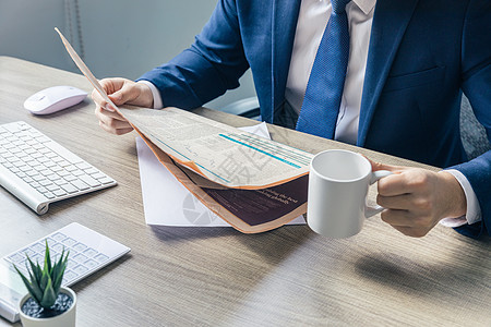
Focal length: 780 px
Could you check if the white sheet of paper at 176,194 is closer to the camera than 3 meters?

Yes.

What's the range from the camera to the white coffee mug at 339,193? A rough figure will do.

0.87 meters.

Depth to the white shirt cuff at 470,203, please. A rough figure will do.

0.97 meters.

What depth does the camera see the newspaper at 223,164 at? A rough figure will do.

1.00 meters.

